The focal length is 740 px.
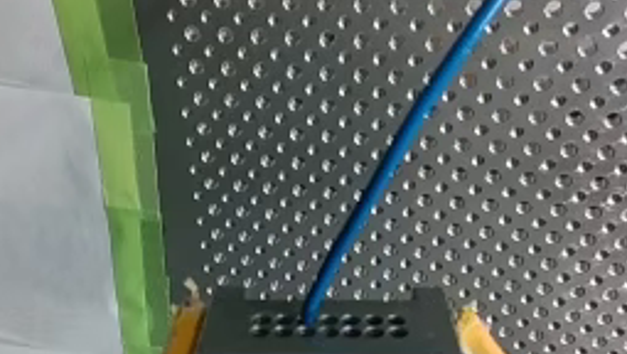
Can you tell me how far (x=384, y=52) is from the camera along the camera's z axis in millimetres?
423

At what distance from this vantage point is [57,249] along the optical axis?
1.813ft

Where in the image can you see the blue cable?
(421, 109)

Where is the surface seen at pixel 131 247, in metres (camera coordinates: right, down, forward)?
(-0.131, 0.050, 0.530)

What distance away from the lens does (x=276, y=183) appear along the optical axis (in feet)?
1.571

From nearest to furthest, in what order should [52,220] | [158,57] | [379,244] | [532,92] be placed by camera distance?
[532,92] < [158,57] < [379,244] < [52,220]

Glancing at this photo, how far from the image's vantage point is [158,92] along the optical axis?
0.464 m

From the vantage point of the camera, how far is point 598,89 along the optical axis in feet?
1.342

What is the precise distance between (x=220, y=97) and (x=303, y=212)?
0.094 metres

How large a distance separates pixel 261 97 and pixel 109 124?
106 millimetres

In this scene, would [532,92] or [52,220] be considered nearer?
[532,92]

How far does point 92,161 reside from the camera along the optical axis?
0.501 meters

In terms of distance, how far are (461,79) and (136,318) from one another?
0.309 meters

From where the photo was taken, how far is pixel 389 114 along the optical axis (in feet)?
1.449

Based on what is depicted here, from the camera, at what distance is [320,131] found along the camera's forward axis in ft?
1.492

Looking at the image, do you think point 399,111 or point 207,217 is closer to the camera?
point 399,111

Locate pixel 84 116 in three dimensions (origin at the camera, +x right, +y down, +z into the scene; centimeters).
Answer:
(-14.8, -3.9, 48.4)

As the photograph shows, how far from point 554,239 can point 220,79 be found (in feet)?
0.753

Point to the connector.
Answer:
[330, 335]
